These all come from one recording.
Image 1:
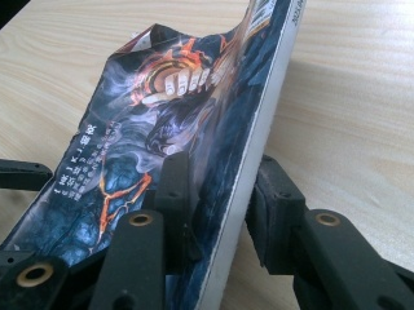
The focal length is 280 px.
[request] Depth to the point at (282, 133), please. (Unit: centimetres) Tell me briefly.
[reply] Around 16.8cm.
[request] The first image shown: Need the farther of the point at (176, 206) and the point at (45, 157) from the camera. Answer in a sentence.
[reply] The point at (45, 157) is more distant.
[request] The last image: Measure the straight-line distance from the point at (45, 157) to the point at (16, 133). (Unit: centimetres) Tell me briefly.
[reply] About 6.4cm.
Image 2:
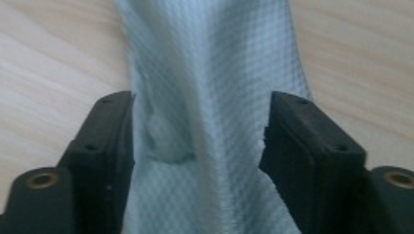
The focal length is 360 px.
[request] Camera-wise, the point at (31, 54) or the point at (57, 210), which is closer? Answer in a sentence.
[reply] The point at (57, 210) is closest.
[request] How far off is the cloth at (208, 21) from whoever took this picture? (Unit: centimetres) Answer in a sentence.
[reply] I'd say 13.2cm.
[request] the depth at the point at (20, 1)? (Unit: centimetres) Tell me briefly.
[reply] Maybe 14.8cm.
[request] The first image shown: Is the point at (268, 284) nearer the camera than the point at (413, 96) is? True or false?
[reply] True
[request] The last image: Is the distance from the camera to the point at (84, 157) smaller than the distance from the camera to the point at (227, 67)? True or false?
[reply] True
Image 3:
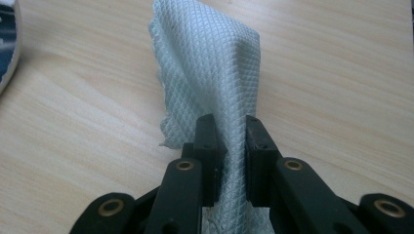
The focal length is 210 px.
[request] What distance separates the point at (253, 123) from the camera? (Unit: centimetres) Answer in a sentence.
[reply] I'd estimate 9.0cm.
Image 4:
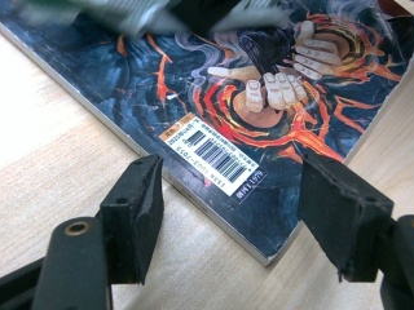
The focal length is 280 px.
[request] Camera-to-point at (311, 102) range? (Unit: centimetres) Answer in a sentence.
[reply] The point at (311, 102) sits about 13.9cm away.
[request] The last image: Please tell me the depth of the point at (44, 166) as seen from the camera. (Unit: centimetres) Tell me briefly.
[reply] Close to 11.6cm.
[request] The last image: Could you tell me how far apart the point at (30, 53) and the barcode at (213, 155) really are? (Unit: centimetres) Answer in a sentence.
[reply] It comes to 10.9cm.
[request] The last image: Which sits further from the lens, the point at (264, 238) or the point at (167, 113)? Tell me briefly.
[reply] Looks like the point at (167, 113).
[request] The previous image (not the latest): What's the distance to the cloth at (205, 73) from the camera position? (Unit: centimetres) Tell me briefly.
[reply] Around 9.1cm.
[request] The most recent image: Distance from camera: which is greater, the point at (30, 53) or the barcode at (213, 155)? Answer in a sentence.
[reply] That's the point at (30, 53).
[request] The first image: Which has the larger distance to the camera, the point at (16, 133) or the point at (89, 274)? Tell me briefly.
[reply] The point at (16, 133).
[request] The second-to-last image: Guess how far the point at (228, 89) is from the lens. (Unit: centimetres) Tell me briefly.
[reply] Close to 8.6cm.
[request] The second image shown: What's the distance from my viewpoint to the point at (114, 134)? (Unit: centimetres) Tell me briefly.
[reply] Roughly 7.7cm from the viewpoint.
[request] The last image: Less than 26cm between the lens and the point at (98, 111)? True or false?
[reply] True
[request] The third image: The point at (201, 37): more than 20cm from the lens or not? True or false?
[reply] False
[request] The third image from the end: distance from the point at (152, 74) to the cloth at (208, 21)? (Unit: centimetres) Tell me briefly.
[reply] About 2.9cm apart.
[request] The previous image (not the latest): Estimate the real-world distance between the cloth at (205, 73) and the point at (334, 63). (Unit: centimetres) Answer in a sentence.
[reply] They're about 12.5cm apart.
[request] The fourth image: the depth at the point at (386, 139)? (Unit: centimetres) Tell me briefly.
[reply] 14.2cm or so.
